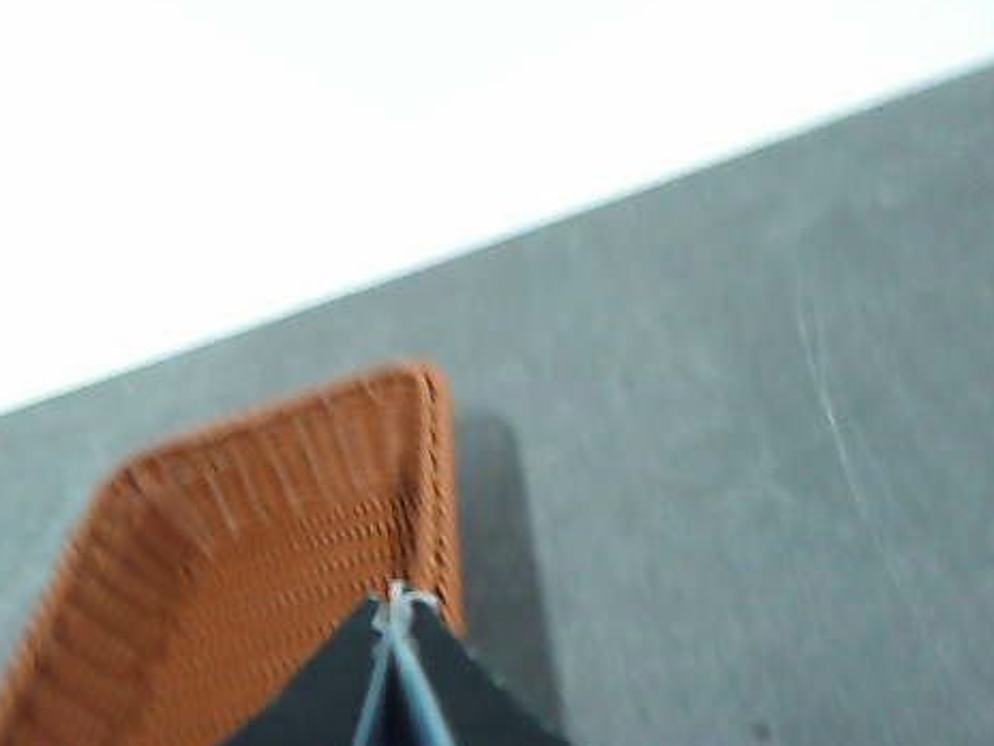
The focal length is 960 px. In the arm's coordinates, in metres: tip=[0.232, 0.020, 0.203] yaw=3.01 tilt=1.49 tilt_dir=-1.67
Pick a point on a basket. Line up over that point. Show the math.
Basket: at (238, 594)
Spot straight below the gripper: below the image
Gap right in the image: about -0.144 m
Gap up in the image: about 0.288 m
Image right, in the arm's axes = (cos(yaw), sin(yaw)) = (cos(3.01), sin(3.01)) = (-0.991, 0.131)
Image up, in the arm's axes = (-sin(yaw), cos(yaw)) = (-0.131, -0.991)
Move = gap right * image right + gap up * image up = -0.144 * (-0.991, 0.131) + 0.288 * (-0.131, -0.991) = (0.105, -0.304) m
Goal = tip + move = (0.232, 0.020) + (0.105, -0.304) = (0.337, -0.284) m
Length of the move = sqrt(0.105^2 + (-0.304)^2) = 0.322 m
Already lined up (within 0.02 m)? 0.322 >= 0.02, so no
